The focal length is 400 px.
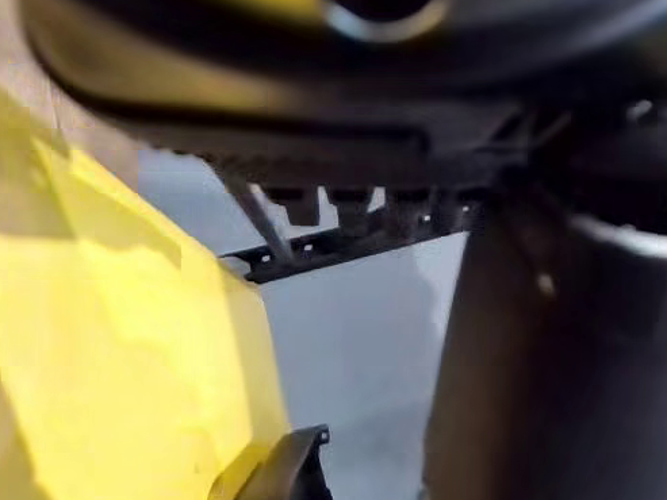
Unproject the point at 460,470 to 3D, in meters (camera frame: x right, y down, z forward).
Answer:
(0.021, 0.036, 0.062)

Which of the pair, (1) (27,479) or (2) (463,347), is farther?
(1) (27,479)

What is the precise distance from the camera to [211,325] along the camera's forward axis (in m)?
0.304

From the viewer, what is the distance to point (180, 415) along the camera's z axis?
20.9 centimetres

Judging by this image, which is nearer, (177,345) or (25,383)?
(25,383)

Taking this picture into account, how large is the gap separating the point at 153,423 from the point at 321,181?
165 mm

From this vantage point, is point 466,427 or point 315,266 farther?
point 315,266

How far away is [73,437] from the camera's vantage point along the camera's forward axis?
0.430 ft

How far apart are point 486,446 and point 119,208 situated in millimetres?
210

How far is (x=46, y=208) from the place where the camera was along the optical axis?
15.7 cm

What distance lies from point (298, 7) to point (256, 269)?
1.754 ft

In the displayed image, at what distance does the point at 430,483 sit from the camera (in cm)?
7.2

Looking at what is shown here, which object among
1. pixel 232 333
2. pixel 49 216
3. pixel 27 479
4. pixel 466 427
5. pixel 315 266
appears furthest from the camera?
pixel 315 266

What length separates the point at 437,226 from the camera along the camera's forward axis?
130 mm

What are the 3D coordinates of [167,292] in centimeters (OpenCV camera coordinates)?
(-9.5, 2.5, 24.2)

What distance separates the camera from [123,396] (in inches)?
6.53

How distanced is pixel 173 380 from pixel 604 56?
22.4 cm

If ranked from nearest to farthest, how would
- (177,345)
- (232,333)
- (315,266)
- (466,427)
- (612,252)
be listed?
(612,252)
(466,427)
(177,345)
(232,333)
(315,266)

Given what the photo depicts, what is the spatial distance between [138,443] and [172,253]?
0.130 metres

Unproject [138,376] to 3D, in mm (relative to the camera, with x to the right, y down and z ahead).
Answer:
(-85, 56, 182)

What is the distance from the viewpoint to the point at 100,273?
0.586ft

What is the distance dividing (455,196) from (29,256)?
0.137 m

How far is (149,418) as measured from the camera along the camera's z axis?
0.591 feet
